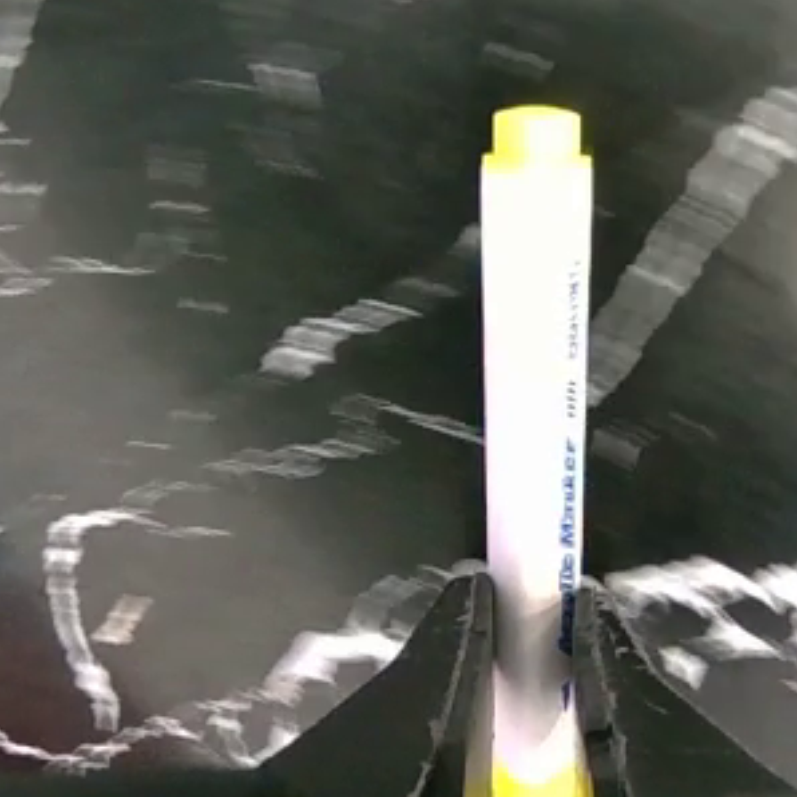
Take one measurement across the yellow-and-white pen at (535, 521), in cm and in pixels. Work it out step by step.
Actual size: about 1.2 cm
Edges: (488, 521), (581, 521)
Apparent size = 581 - 488 = 93 px
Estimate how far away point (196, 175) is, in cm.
13.3
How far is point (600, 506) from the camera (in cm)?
14.7
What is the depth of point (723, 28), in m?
0.121
